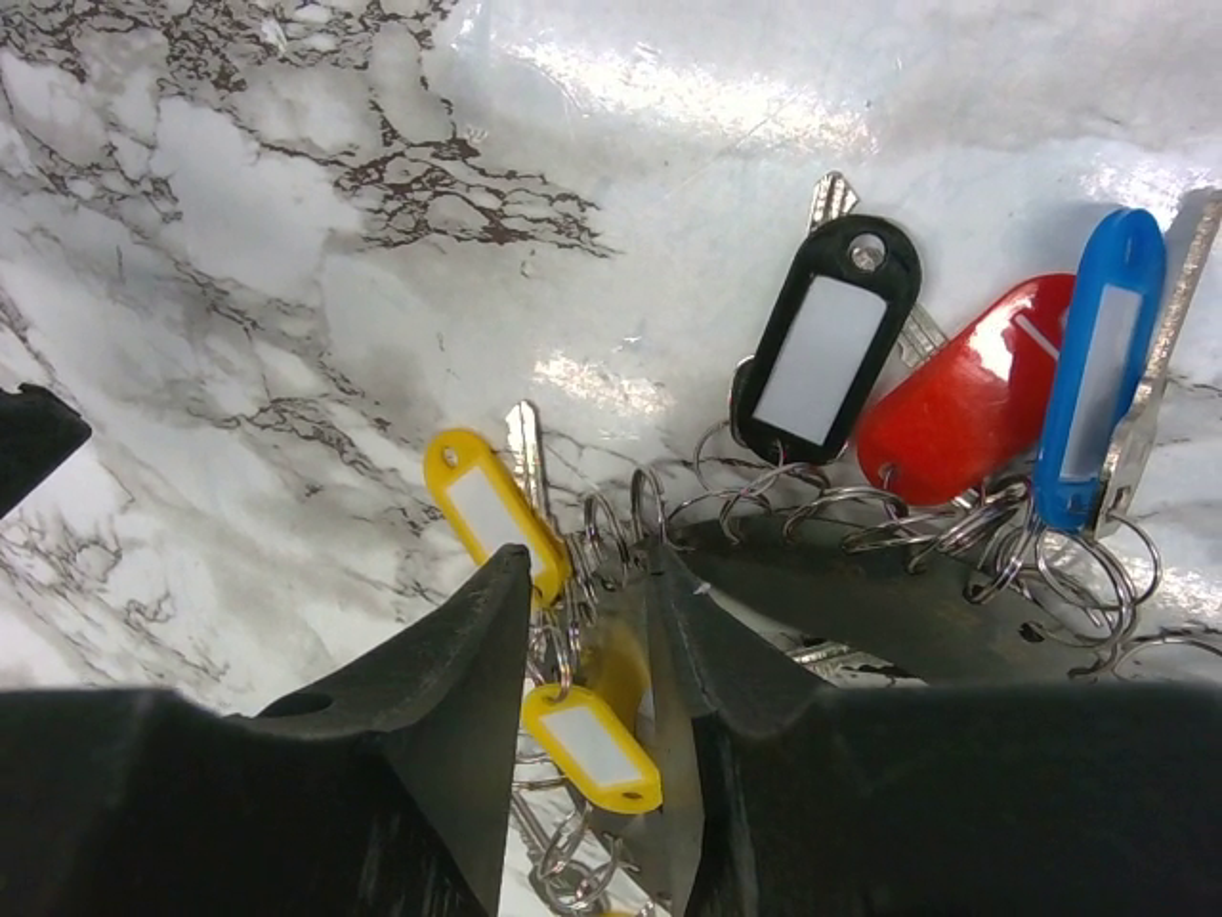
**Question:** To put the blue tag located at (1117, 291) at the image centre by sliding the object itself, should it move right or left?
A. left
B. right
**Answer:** A. left

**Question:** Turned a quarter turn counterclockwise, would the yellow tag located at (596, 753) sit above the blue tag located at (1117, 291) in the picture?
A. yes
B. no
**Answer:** B. no

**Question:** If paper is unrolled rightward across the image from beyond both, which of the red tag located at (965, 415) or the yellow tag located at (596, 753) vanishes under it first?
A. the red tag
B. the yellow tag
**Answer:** B. the yellow tag

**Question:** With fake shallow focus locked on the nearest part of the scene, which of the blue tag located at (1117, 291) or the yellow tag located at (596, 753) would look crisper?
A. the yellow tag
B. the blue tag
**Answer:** B. the blue tag

